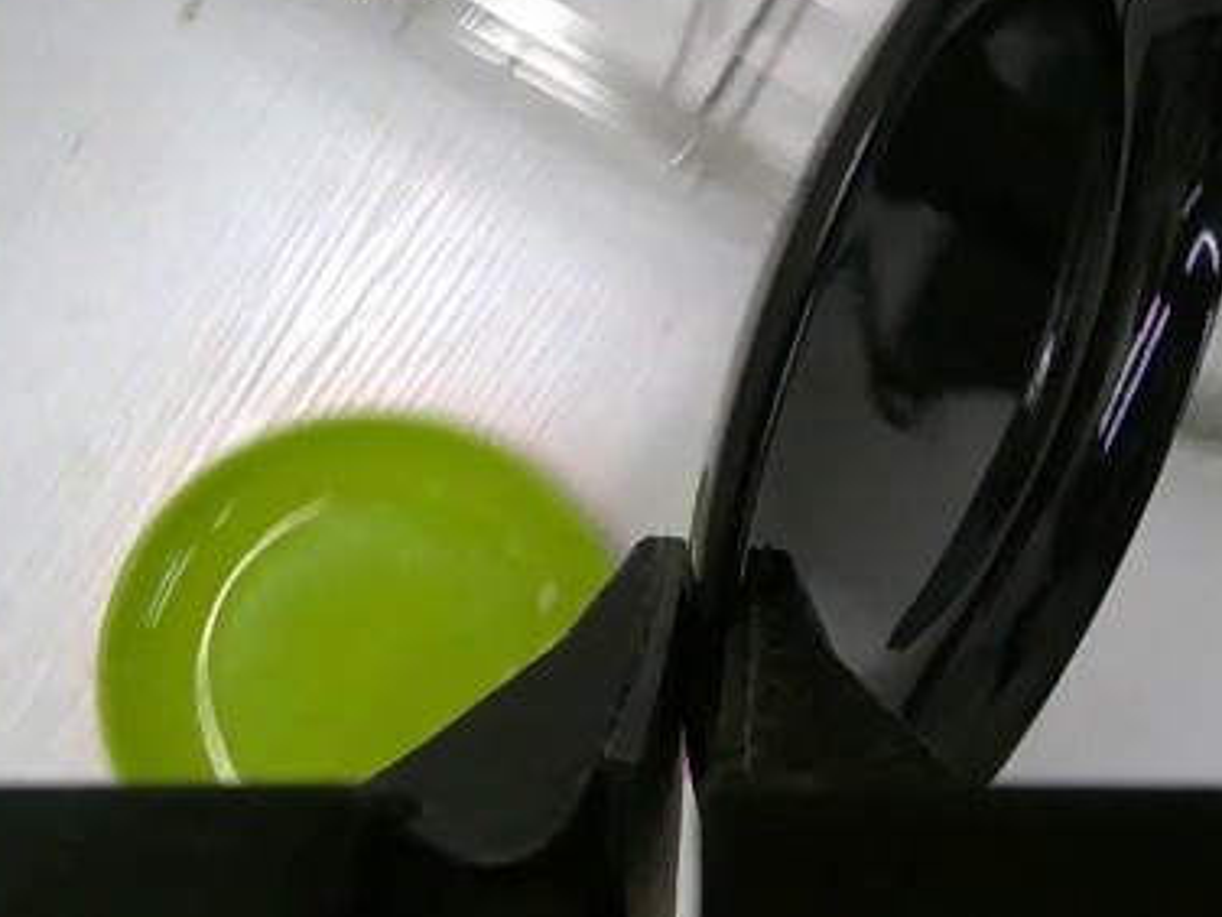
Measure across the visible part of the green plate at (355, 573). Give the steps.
Real size ~ 14.2 cm
Opposite edges: (112, 759), (512, 459)
Size in pixels = sqrt((512 - 112)**2 + (759 - 459)**2) = 500 px
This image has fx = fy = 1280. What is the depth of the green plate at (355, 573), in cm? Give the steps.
Distance from the camera = focal length * real size / size in pixels = 1280 * 14.2 / 500 = 36.4 cm
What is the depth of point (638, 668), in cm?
10.4
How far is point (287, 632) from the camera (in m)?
0.381
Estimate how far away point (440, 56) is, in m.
0.411
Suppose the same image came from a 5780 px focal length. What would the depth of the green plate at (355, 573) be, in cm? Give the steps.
Distance from the camera = focal length * real size / size in pixels = 5780 * 14.2 / 500 = 164.2 cm
